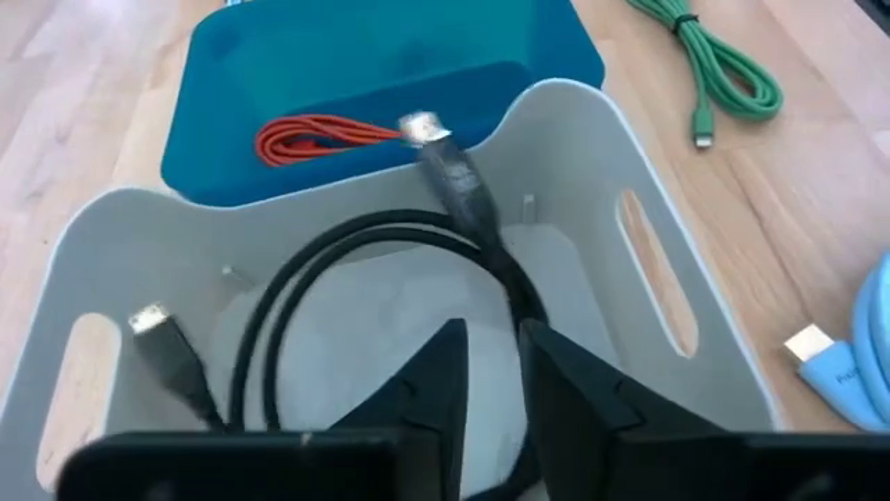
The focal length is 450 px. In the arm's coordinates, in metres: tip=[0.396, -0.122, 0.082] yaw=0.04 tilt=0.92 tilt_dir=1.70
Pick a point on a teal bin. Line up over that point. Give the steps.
Teal bin: pixel (280, 63)
Going straight down, the gripper lands at: (500, 416)
Offset right in the image ≈ -0.113 m
Offset up in the image ≈ 0.187 m
Image right, in the arm's axes = (cos(yaw), sin(yaw)) = (cos(0.04), sin(0.04)) = (0.999, 0.040)
Image up, in the arm's axes = (-sin(yaw), cos(yaw)) = (-0.040, 0.999)
Move = offset right × image right + offset up × image up = -0.113 × (0.999, 0.040) + 0.187 × (-0.040, 0.999) = (-0.120, 0.182) m
New position = tip + move = (0.396, -0.122) + (-0.120, 0.182) = (0.276, 0.060) m
Distance to move = √((-0.120)² + 0.182²) = 0.218 m
Already lined up (within 0.02 m)? 0.218 ≥ 0.02, so no
